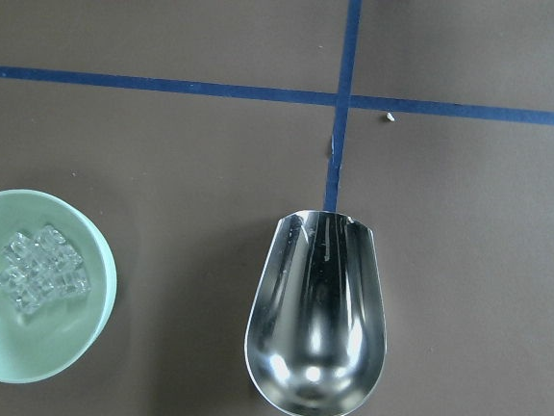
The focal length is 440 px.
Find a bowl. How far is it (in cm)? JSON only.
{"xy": [12, 347], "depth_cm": 35.0}
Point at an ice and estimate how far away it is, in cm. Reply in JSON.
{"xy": [44, 273], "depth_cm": 36.2}
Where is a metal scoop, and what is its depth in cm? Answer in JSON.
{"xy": [315, 327], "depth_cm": 31.5}
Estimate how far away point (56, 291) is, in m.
0.362
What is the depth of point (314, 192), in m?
0.355
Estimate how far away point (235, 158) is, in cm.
36.2
